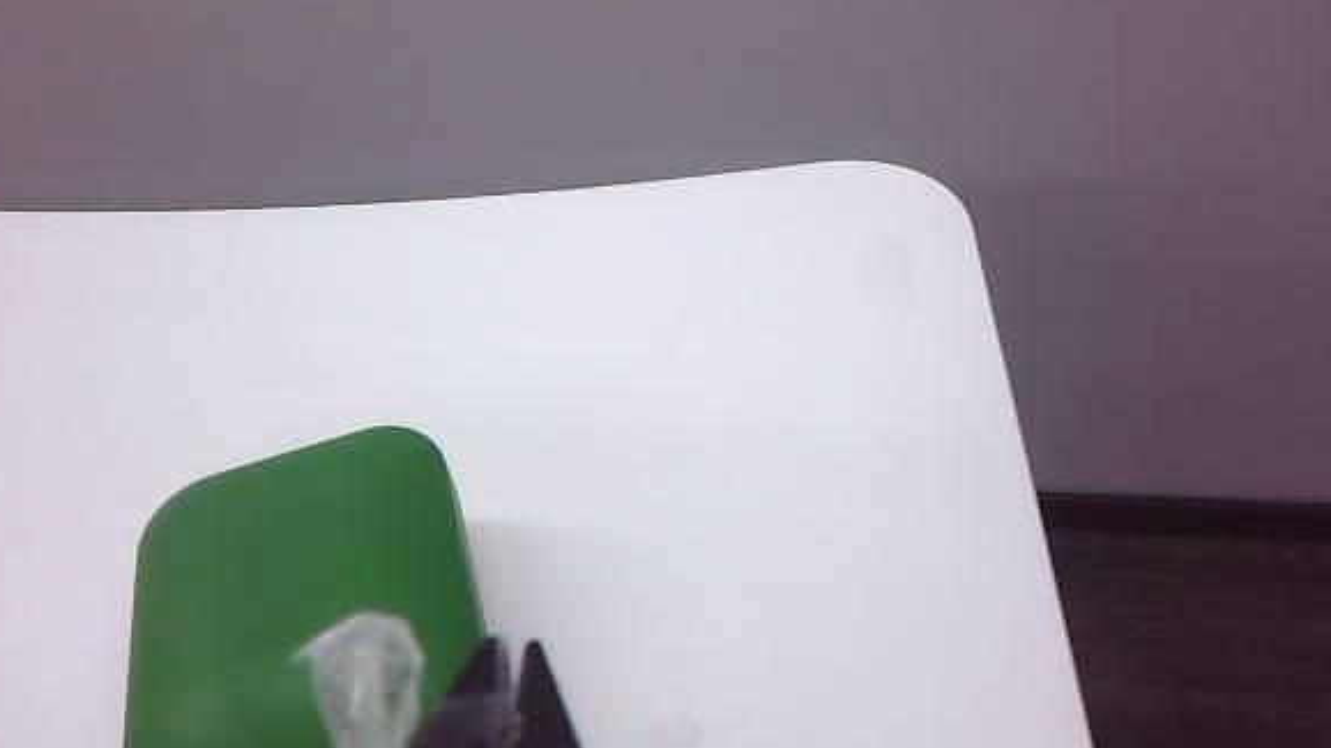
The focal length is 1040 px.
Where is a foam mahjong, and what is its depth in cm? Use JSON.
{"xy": [282, 611], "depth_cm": 25.2}
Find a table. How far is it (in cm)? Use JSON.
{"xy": [735, 433], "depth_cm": 36.7}
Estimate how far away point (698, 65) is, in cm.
80.1
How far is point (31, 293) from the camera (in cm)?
47.7
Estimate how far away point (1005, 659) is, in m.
0.292
